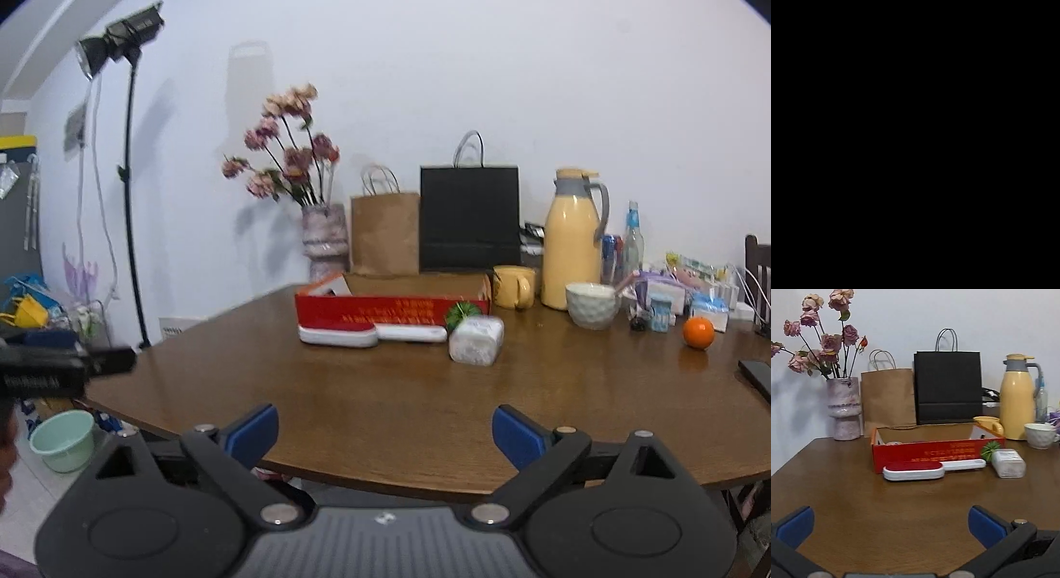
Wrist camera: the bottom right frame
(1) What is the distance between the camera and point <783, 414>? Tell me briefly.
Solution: Point <783, 414> appears at a camera distance of 95.7 cm.
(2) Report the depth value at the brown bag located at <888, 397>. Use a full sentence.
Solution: The range from the camera to the brown bag located at <888, 397> is 92.6 cm.
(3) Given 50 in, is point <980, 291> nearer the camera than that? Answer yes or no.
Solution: yes
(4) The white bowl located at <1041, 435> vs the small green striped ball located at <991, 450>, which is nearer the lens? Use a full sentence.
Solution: When the white bowl located at <1041, 435> and the small green striped ball located at <991, 450> are compared by distance to the camera, the closer is the small green striped ball.
